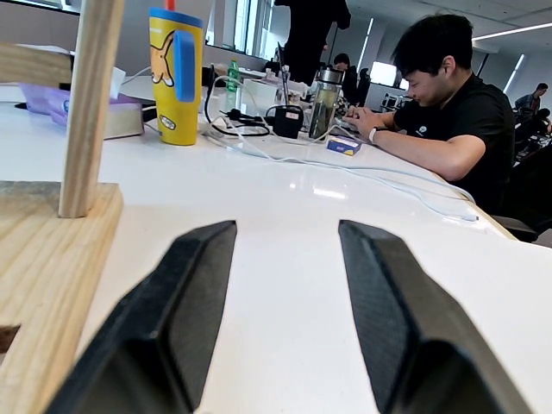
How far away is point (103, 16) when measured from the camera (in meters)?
0.168

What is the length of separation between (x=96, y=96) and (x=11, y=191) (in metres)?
0.129

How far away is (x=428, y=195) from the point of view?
0.532 m

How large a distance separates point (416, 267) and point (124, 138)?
0.548m

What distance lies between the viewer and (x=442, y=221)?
1.418 feet

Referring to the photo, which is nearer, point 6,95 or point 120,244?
point 120,244

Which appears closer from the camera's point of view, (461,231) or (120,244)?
(120,244)

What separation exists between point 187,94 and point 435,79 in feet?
2.584

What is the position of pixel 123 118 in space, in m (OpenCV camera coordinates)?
(-0.279, -0.181, 0.469)

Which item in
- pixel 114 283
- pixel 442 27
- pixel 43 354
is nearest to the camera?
pixel 43 354

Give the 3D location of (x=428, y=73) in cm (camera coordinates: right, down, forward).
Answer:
(46.7, -46.0, 82.8)

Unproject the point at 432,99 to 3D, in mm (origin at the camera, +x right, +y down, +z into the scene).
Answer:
(506, -399, 873)

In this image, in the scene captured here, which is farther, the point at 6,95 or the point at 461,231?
the point at 6,95

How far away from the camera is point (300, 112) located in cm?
71.6

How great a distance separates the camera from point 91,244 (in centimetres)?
19.3

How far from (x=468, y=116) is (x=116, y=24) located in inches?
35.11

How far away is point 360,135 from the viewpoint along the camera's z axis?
3.014 ft

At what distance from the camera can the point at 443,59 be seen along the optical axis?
2.629 feet

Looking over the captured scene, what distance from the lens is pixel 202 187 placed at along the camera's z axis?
372 millimetres

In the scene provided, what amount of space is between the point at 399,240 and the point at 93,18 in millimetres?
225

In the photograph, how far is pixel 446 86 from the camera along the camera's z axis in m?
0.838

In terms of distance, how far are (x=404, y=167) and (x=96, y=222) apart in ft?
2.281

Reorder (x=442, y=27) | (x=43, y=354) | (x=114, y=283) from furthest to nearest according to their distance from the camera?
(x=442, y=27)
(x=114, y=283)
(x=43, y=354)
